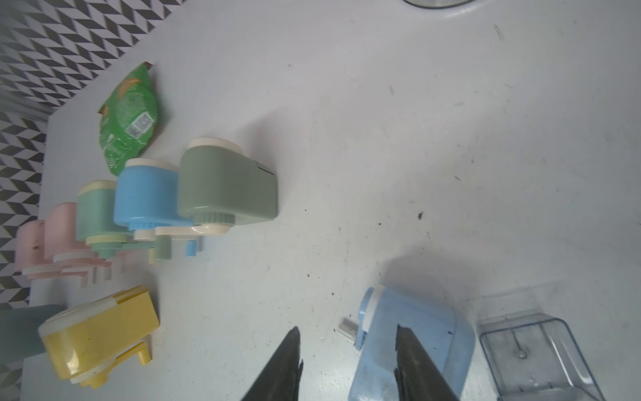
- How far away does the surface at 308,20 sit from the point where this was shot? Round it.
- approx. 28 cm
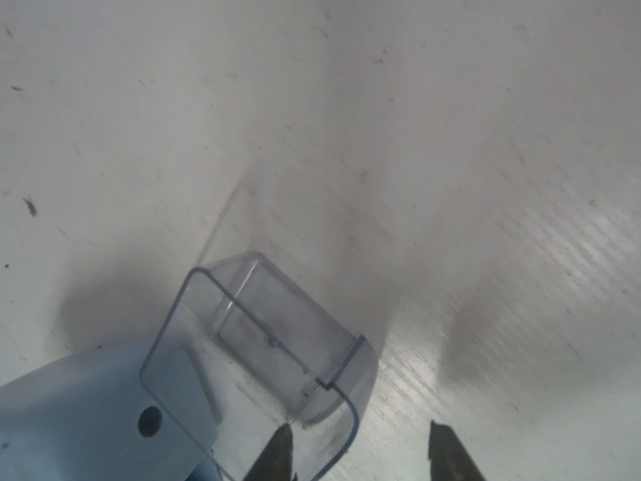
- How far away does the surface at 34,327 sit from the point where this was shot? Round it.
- approx. 16 cm
